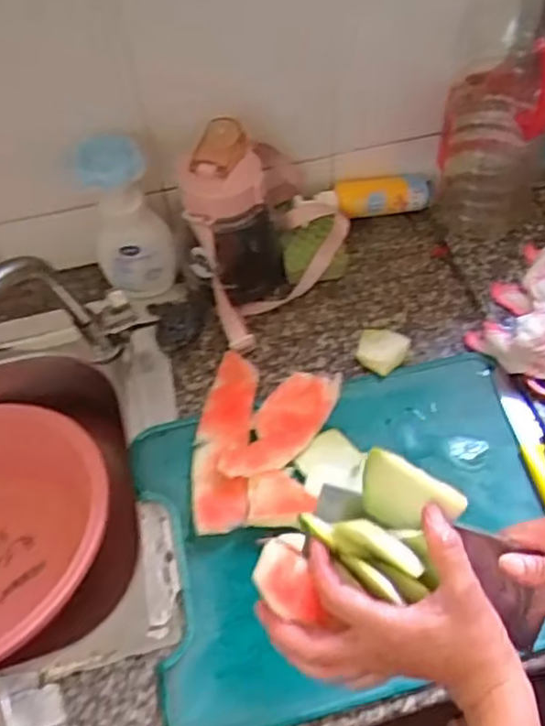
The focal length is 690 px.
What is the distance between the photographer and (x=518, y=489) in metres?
0.631

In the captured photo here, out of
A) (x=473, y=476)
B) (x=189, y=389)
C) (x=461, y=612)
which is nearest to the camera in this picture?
(x=461, y=612)

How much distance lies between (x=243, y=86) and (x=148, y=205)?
162 mm

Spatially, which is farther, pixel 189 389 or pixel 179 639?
pixel 189 389

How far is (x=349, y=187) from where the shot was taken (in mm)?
780

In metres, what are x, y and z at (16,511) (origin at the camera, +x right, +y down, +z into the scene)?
(-0.300, 0.175, 0.829)

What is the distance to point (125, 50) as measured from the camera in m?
0.632

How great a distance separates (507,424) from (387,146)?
338 millimetres

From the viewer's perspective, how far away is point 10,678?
0.581m

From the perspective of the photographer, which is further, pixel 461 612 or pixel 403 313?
pixel 403 313

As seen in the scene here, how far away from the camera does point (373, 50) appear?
66.5 cm

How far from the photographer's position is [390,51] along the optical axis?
0.666 meters

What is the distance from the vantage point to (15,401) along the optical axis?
79.6 centimetres

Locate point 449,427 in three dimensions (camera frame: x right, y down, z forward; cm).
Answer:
(17.4, 6.3, 66.6)

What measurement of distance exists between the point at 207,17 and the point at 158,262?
9.82 inches

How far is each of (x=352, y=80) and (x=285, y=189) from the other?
137 mm

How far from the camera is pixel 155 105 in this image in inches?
27.71

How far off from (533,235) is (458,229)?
0.086 metres

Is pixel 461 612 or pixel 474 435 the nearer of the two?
pixel 461 612

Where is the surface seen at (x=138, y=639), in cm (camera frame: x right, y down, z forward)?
(-11.3, 23.6, 59.4)

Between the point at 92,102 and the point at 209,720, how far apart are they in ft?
1.886

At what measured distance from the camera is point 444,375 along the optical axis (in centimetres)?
70.0

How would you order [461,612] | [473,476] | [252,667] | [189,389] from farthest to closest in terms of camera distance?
1. [189,389]
2. [473,476]
3. [252,667]
4. [461,612]
